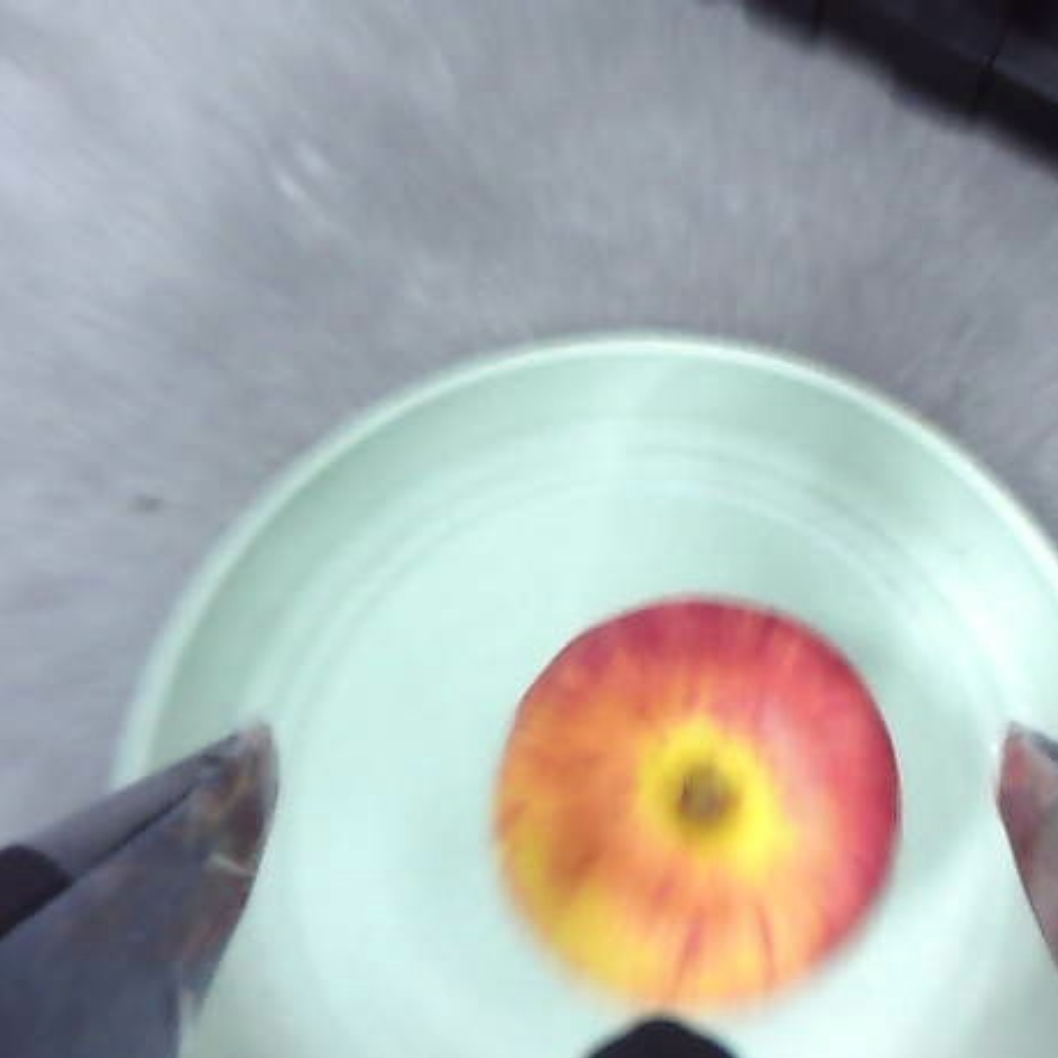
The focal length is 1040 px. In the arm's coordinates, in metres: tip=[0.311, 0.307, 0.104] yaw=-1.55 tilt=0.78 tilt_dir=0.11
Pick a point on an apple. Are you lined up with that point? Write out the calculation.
Apple: at (696, 798)
Where the gripper would land if lowered straight down: (656, 787)
Error right in the picture ≈ 0.006 m
Error up in the picture ≈ -0.001 m
Picture right, in the arm's axes = (cos(yaw), sin(yaw)) = (cos(-1.55), sin(-1.55)) = (0.021, -1.000)
Picture up, in the arm's axes = (-sin(yaw), cos(yaw)) = (1.000, 0.021)
Move = error right · picture right + error up · picture up = 0.006 · (0.021, -1.000) + (-0.001) · (1.000, 0.021) = (-0.001, -0.006) m
New position = tip + move = (0.311, 0.307) + (-0.001, -0.006) = (0.310, 0.301) m
Length of the move = √((-0.001)² + (-0.006)²) = 0.006 m
Lined up (within 0.02 m)? 0.006 < 0.02, so yes
